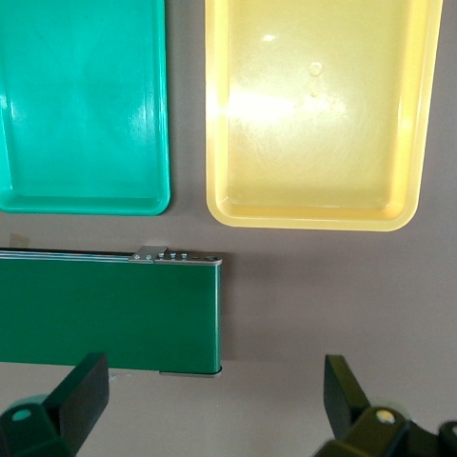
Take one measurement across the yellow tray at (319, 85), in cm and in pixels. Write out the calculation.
Actual size ≈ 26.2 cm
Edge pixels: (207, 115), (427, 115)
Size in pixels = 427 - 207 = 220 px
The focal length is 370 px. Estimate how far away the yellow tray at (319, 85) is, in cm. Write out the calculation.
Distance from the camera = focal length × actual size / size in pixels = 370 × 26.2 / 220 = 44.1 cm
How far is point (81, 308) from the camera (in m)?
0.473
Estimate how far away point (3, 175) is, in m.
0.504
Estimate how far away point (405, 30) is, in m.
0.433
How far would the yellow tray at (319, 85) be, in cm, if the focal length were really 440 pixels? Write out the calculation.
Distance from the camera = focal length × actual size / size in pixels = 440 × 26.2 / 220 = 52.4 cm
